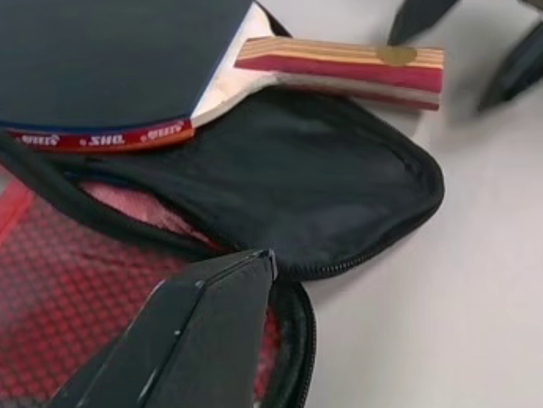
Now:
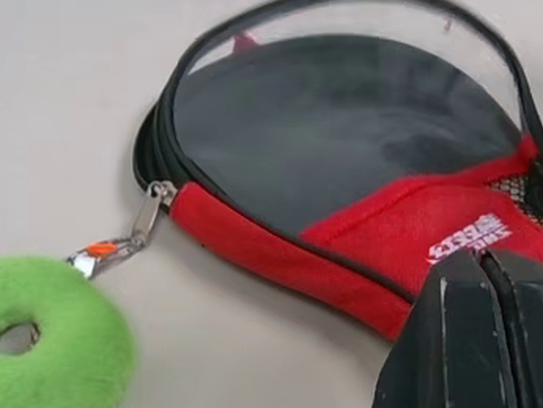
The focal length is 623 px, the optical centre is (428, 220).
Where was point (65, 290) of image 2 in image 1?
out of view
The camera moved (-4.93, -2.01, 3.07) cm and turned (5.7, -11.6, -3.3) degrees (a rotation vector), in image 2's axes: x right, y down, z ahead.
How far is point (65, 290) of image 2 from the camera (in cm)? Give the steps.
Same point in image 1: out of view, so can't triangulate
Estimated depth ≈ 20.8 cm
